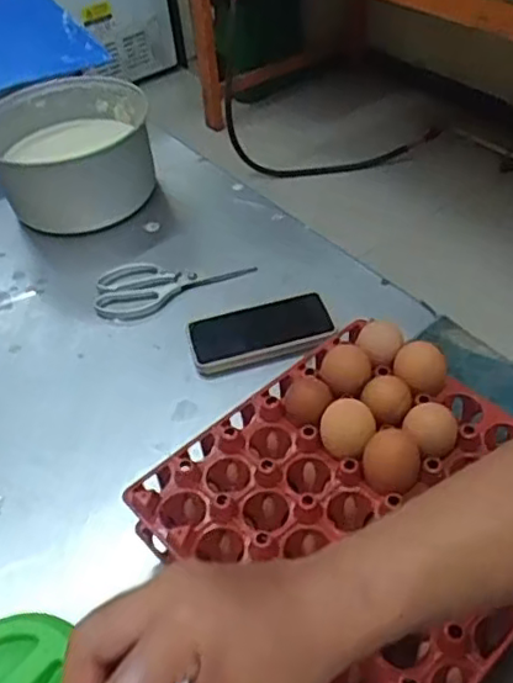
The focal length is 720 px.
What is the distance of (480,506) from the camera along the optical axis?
35.2 centimetres

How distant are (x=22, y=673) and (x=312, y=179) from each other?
2134 millimetres

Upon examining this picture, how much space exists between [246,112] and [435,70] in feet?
2.443

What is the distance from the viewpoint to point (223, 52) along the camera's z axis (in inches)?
96.86

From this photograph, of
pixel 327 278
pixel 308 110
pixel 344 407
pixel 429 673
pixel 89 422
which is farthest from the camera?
pixel 308 110

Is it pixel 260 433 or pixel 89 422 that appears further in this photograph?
pixel 89 422

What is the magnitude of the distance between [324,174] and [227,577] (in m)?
2.258

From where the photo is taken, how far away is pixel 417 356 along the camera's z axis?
626 mm

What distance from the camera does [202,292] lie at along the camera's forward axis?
0.872 meters

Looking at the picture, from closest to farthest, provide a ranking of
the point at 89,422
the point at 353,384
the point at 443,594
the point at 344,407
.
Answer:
the point at 443,594
the point at 344,407
the point at 353,384
the point at 89,422

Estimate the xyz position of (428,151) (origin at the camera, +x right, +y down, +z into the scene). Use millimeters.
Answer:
(611, -677, 2511)

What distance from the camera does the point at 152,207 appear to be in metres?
0.999

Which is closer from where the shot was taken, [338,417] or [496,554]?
[496,554]

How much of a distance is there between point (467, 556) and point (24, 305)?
2.255 ft

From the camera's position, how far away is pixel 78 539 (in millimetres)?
675

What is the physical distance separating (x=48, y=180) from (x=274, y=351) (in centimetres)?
37.5

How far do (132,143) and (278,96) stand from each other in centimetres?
182.4

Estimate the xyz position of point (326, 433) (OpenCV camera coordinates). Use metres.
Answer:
(0.057, 0.075, 0.586)

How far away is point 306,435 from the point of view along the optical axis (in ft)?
1.961

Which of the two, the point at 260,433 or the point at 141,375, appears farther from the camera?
the point at 141,375

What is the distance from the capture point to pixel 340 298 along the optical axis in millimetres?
864

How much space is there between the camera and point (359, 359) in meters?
0.636

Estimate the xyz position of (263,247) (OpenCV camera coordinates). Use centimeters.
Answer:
(0.9, -12.4, 94.0)
